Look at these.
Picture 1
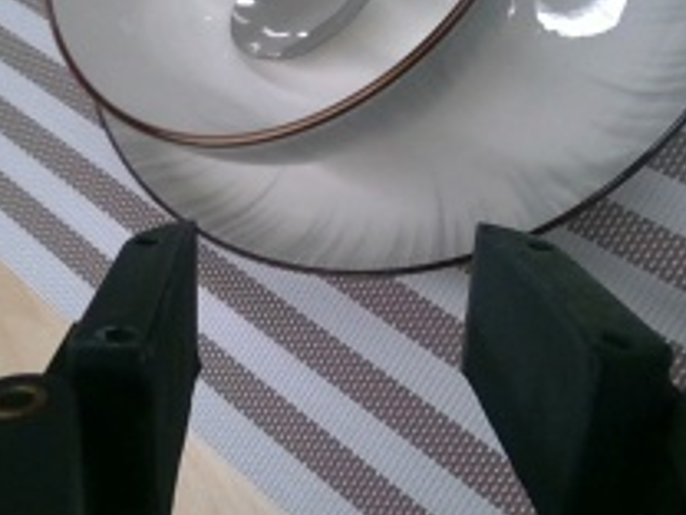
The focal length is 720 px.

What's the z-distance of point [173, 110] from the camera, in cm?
16.9 cm

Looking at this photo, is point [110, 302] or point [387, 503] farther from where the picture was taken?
point [387, 503]

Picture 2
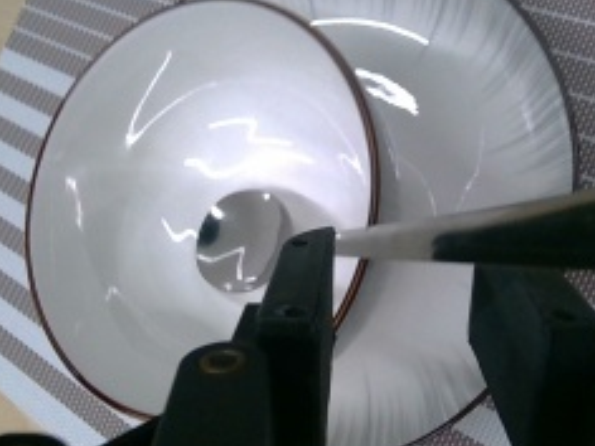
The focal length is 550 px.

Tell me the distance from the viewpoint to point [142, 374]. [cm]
16.4 cm

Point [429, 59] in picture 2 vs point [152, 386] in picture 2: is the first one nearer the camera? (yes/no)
no

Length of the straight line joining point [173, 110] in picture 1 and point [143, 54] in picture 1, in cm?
2.0 cm

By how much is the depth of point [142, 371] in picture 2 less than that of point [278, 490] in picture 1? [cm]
3.7 cm

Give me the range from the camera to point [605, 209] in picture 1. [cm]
18.7 cm

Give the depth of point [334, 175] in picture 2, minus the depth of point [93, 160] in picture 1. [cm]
-5.4 cm

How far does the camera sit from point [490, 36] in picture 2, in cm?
17.2 cm

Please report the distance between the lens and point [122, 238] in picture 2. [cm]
18.6 cm

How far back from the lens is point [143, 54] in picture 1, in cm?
17.6 cm

